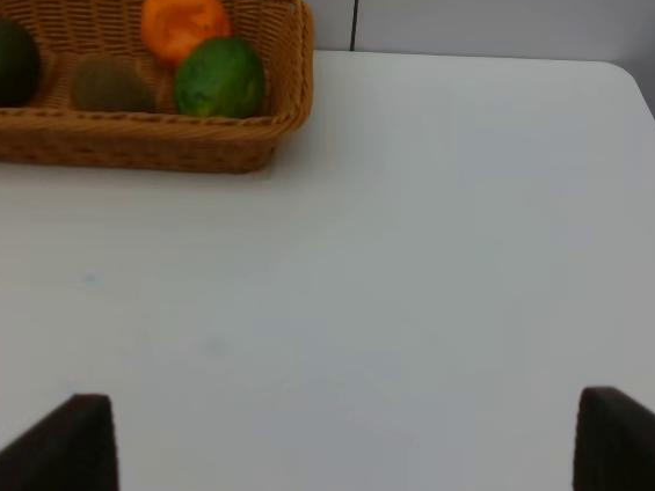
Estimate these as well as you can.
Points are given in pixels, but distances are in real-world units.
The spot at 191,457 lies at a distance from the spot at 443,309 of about 18.5 cm.
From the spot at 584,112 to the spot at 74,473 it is 60.2 cm.
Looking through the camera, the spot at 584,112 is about 62.2 cm away.
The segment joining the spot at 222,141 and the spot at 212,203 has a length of 5.8 cm.
